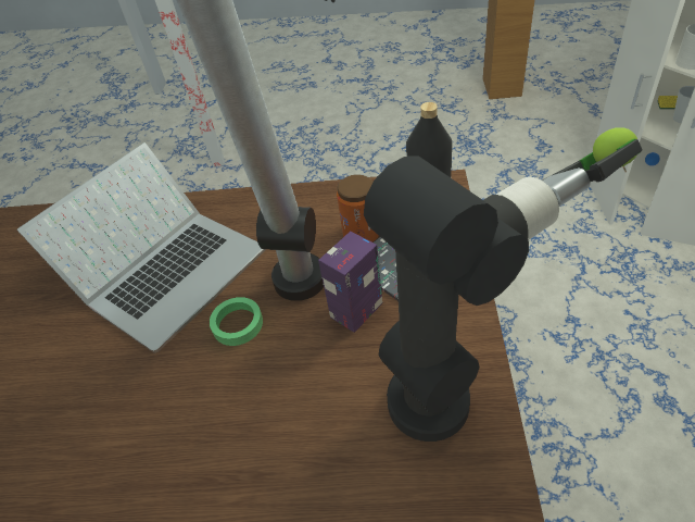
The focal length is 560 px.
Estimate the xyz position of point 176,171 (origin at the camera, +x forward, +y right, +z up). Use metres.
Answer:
(2.773, -0.846, 0.443)

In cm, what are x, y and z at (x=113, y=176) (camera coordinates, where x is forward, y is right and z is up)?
(123.1, -51.4, 18.5)

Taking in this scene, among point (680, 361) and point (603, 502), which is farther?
point (680, 361)

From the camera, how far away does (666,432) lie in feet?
5.334

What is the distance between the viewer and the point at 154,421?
3.249ft

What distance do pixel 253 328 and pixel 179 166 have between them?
1.932 meters

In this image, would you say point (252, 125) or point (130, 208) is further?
point (130, 208)

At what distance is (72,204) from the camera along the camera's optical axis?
46.28 inches

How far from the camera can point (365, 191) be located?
44.75 inches

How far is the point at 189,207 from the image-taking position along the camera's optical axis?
1.335m

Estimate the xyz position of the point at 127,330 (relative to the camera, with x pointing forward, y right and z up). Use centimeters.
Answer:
(112.5, -44.1, -13.8)

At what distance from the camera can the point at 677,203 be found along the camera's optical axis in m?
1.999

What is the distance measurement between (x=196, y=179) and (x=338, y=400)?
6.477ft

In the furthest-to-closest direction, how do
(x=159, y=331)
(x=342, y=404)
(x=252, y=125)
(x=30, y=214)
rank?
(x=30, y=214)
(x=159, y=331)
(x=342, y=404)
(x=252, y=125)

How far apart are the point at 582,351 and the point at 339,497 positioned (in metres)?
1.250

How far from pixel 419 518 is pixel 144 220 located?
0.857 meters

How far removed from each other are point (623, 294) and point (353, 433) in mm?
1430

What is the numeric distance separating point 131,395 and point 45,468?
0.577ft

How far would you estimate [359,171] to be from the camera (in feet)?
8.579

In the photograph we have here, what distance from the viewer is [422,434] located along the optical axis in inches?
35.08

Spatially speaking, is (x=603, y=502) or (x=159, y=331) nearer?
(x=159, y=331)

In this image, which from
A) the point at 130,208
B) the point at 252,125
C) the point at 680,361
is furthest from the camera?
the point at 680,361

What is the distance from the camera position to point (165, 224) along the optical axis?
1.297 metres
